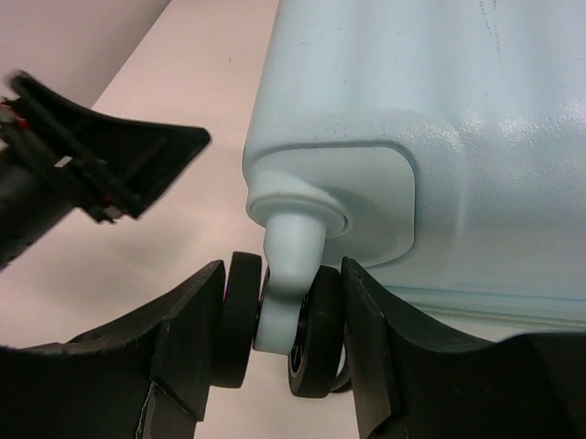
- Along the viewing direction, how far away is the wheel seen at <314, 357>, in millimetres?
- 124 mm.
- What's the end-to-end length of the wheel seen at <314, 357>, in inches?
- 1.9 in.
